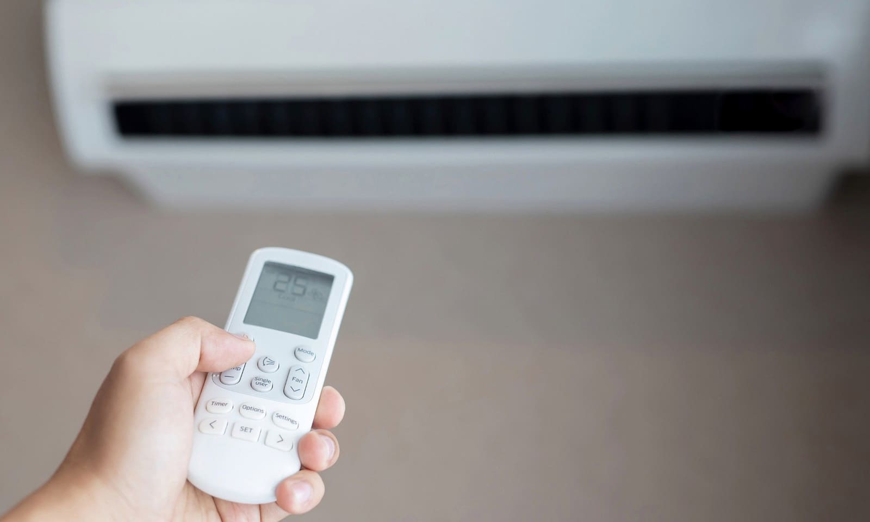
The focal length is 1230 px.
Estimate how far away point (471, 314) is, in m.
1.06
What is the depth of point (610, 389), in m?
1.01
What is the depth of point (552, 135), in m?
0.99
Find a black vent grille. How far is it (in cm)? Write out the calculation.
Pixel: (473, 116)
Edge pixels: (118, 121), (818, 111)
Span in pixels = sqrt((818 - 118)**2 + (121 - 111)**2) = 700 px
Actual span ~ 56.3 cm
Depth = focal length * actual span / span in pixels = 1230 * 56.3 / 700 = 98.9 cm
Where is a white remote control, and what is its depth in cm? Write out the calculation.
Pixel: (272, 378)
Edge pixels: (226, 498), (311, 255)
Span in pixels = sqrt((311 - 226)**2 + (498 - 255)**2) = 257 px
Actual span ~ 15.6 cm
Depth = focal length * actual span / span in pixels = 1230 * 15.6 / 257 = 74.7 cm
